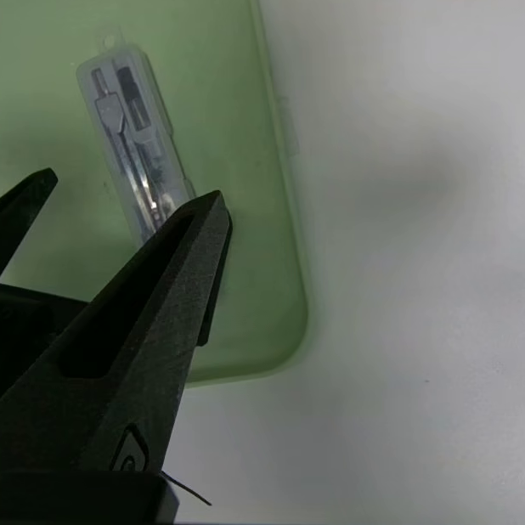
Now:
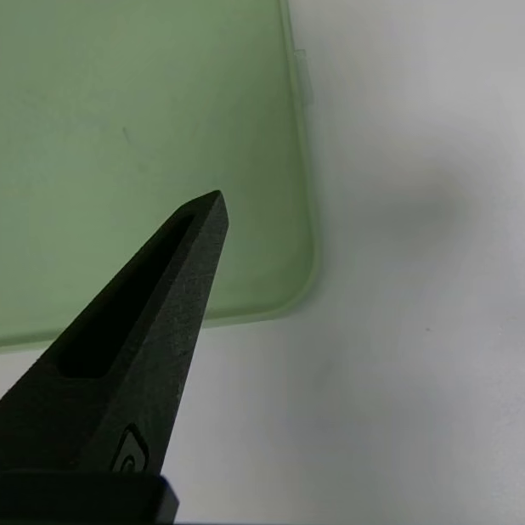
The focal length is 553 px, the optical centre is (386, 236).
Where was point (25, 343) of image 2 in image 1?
hidden
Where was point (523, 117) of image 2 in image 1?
[516, 164]
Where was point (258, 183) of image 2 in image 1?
[247, 237]
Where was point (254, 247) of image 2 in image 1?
[246, 303]
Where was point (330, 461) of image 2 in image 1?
[335, 514]
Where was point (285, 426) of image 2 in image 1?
[287, 481]
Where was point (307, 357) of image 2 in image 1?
[307, 412]
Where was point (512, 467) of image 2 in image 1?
[516, 515]
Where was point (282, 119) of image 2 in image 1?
[268, 171]
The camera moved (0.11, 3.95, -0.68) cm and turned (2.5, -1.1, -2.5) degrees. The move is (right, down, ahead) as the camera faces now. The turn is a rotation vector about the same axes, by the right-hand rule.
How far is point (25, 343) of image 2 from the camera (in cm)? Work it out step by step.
Match in image 1: hidden, so can't triangulate
Estimated depth ≈ 32.3 cm
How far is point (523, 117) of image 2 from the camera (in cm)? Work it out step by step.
Match in image 1: (516, 164)
Lens distortion: small
With the camera's turn undone = (516, 164) rotated by (-2.5, 1.1, 2.5) degrees = (529, 194)
Disparity in y = 194 − 117 = 77 px
Pixels from centre = 194 − 236 = -42 px
Depth = (focal length × move down − pixels from centre × move ahead) / disparity = (553 × 3.95 − (-42) × (-0.68)) / 77 = (2184.35 − 28.56) / 77 = 2155.79 / 77 = 28.0 cm
